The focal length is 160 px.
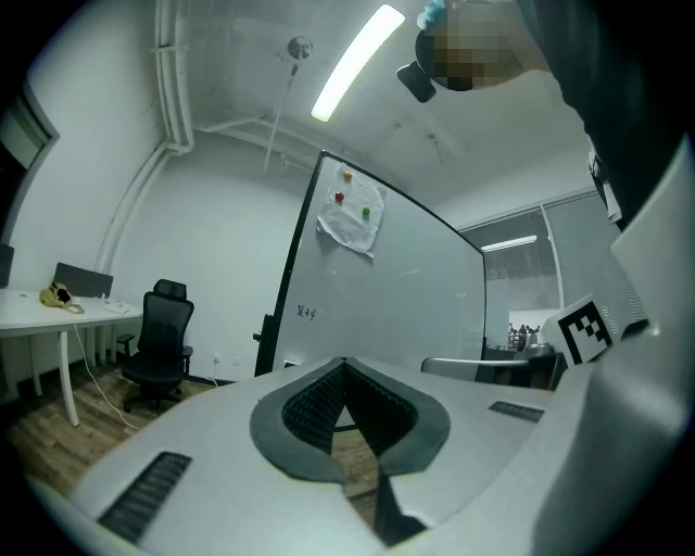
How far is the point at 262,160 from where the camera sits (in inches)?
82.01

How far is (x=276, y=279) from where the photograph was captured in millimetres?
2014

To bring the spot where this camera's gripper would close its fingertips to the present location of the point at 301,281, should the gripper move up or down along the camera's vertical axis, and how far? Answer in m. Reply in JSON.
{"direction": "up", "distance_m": 0.044}

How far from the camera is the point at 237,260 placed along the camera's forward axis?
1.796 metres

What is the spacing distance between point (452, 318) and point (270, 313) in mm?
1914

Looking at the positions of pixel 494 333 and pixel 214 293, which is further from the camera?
pixel 214 293

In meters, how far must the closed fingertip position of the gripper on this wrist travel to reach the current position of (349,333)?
0.352

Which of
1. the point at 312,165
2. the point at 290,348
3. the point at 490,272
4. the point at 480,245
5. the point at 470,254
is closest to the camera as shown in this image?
the point at 290,348

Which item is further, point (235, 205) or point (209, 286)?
point (235, 205)

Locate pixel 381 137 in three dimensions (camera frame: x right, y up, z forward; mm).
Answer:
(548, 2135, 1999)

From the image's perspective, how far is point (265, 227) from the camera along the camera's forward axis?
2.026 m

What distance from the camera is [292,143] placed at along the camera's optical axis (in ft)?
6.666

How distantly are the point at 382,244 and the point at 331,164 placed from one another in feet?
1.107

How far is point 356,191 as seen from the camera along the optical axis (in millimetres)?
532

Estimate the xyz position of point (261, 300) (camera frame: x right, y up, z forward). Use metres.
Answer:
(-1.040, -0.273, 1.886)

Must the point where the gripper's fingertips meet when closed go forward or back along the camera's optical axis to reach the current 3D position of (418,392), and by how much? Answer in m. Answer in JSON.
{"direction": "back", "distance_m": 0.053}

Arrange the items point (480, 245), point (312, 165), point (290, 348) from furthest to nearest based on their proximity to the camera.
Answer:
point (312, 165), point (480, 245), point (290, 348)

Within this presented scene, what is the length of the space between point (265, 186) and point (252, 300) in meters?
1.642

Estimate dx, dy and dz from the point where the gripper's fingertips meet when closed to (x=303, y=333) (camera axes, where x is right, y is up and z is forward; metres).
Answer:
(-0.113, -0.087, 0.284)

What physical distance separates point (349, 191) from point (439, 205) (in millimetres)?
2434

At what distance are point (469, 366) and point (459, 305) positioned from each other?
762 millimetres

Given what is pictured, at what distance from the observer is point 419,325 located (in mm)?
576

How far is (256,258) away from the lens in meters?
1.920

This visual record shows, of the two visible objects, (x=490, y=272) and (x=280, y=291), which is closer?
(x=280, y=291)

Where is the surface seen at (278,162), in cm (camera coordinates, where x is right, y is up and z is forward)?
(-108.2, 188.1, 222.2)

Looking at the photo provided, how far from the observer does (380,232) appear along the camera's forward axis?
21.64 inches

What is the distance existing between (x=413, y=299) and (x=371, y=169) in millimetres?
2775
